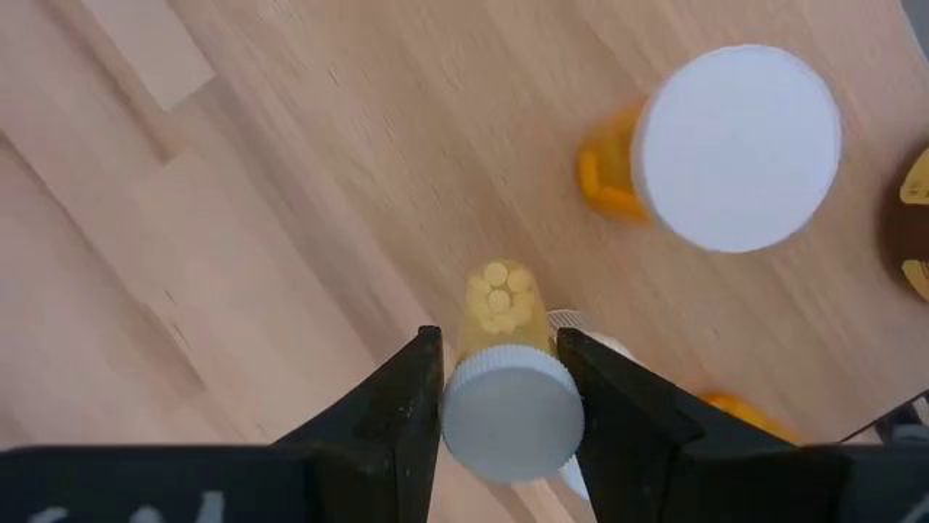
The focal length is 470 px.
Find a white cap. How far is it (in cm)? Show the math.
Position in the image: (736, 144)
Endpoints: (678, 232), (799, 58)
Span in the image = sqrt((799 - 678)**2 + (232 - 58)**2) = 212 px
True span ~ 4.2 cm
Distance = focal length * true span / span in the image = 470 * 4.2 / 212 = 9.3 cm
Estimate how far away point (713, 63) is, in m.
0.095
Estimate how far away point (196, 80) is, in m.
0.296
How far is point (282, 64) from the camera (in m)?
0.158
